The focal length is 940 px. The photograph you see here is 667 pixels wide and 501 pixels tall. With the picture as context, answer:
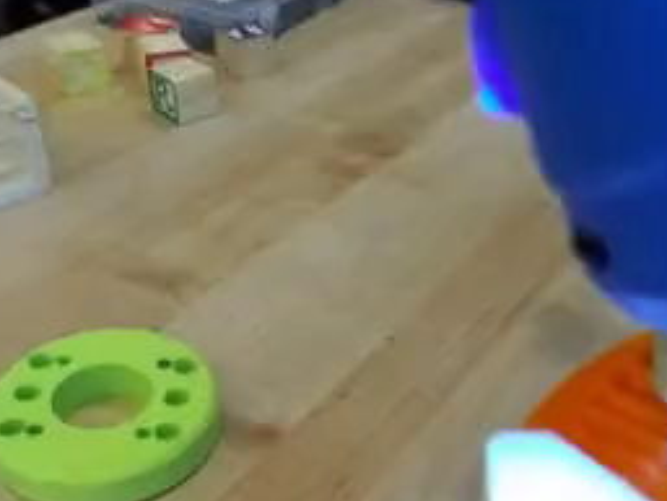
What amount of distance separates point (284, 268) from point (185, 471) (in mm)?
149

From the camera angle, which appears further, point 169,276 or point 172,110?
point 172,110

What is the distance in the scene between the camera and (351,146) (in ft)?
1.974

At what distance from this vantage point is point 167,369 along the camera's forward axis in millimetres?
394

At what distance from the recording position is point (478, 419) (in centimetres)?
39.9

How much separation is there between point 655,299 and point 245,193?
466mm

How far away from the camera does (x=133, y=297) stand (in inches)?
18.48

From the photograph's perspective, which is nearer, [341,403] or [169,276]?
[341,403]

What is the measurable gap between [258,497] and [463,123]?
0.345 meters

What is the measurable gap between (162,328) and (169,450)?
0.101m

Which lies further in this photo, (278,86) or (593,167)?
(278,86)

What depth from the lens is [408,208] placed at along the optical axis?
541mm

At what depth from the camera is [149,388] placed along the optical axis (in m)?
0.392

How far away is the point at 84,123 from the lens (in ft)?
2.026

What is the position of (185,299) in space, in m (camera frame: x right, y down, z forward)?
(-0.070, 0.024, 0.468)

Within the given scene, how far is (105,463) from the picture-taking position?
13.88 inches

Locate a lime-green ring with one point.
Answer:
[99,411]

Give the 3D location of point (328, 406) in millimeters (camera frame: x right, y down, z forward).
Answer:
(-2, 67, 405)
